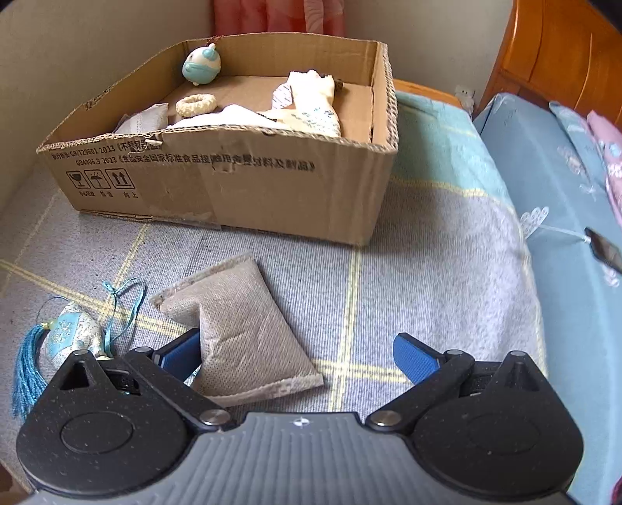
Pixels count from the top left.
the grey fabric pouch located at column 237, row 330 camera depth: 126 millimeters.
the spot at column 89, row 175 observed depth: 155 millimeters.
the checked blanket located at column 428, row 280 depth value: 172 millimeters.
distant one of the spot at column 353, row 78, the spot at column 317, row 364: The spot at column 353, row 78.
the spot at column 467, row 343 z distance from camera: 149 millimeters.
which farther the spot at column 442, row 405 or the spot at column 280, row 66: The spot at column 280, row 66.
